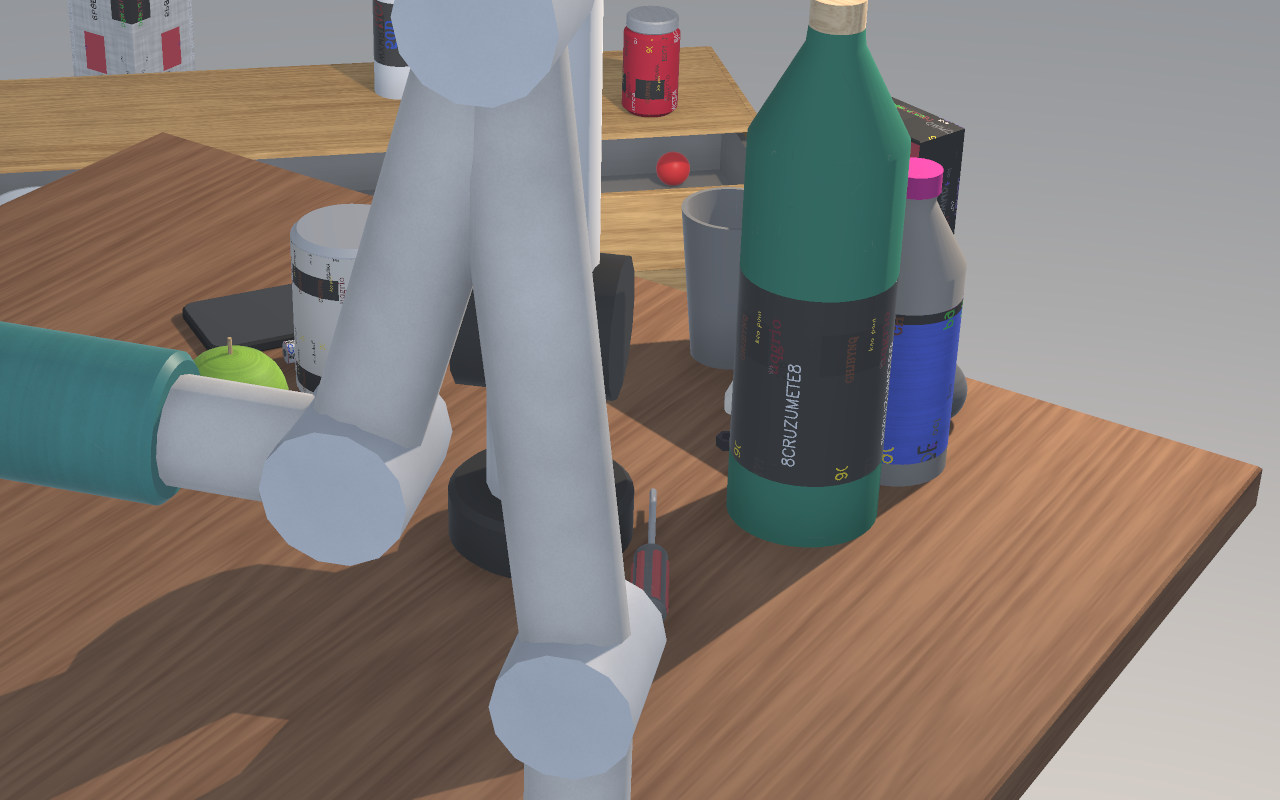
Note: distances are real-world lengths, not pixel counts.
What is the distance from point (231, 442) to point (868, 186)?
0.487 m

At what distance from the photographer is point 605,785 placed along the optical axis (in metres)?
0.909

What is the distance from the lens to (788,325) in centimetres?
129.3

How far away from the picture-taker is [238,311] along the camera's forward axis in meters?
1.574

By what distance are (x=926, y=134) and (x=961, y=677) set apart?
1.153 feet

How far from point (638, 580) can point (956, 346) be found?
25.0 cm

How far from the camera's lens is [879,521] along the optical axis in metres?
1.384

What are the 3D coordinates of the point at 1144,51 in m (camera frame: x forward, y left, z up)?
(4.458, -0.939, 0.649)

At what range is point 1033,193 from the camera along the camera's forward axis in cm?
386.5

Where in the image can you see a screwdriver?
[652, 565]

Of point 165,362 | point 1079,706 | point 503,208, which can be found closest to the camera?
point 503,208

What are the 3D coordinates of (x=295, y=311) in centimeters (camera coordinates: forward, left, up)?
(146.6, 21.1, 5.4)

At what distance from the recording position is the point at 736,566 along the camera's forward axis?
4.386 feet

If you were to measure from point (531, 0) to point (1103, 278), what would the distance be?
2937mm

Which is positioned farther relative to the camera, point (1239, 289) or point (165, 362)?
point (1239, 289)

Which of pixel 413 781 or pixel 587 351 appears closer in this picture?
pixel 587 351

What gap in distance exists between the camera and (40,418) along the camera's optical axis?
34.23 inches

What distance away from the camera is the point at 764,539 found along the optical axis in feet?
4.468
